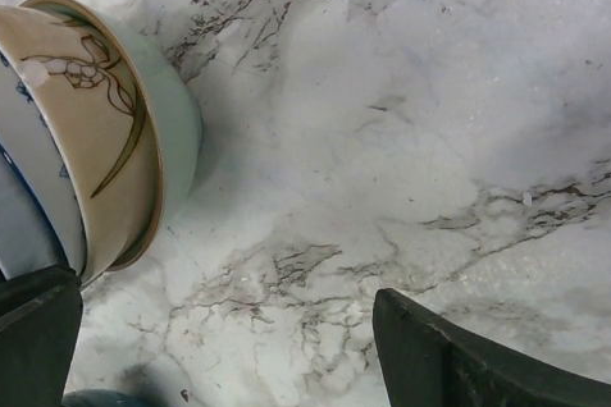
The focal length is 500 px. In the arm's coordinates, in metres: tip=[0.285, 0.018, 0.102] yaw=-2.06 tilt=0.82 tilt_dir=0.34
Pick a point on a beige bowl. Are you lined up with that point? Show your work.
Beige bowl: pixel (78, 79)
Spot straight below the gripper: (361, 220)
Error right in the image ~ -0.065 m
Error up in the image ~ 0.061 m
Image right, in the arm's axes = (cos(yaw), sin(yaw)) = (cos(-2.06), sin(-2.06)) = (-0.470, -0.883)
Image up, in the arm's axes = (-sin(yaw), cos(yaw)) = (0.883, -0.470)
Move = error right * image right + error up * image up = -0.065 * (-0.470, -0.883) + 0.061 * (0.883, -0.470) = (0.084, 0.029) m
New position = tip + move = (0.285, 0.018) + (0.084, 0.029) = (0.369, 0.047) m
Length of the move = sqrt(0.084**2 + 0.029**2) = 0.089 m
Lined up (within 0.02 m)? 0.089 >= 0.02, so no
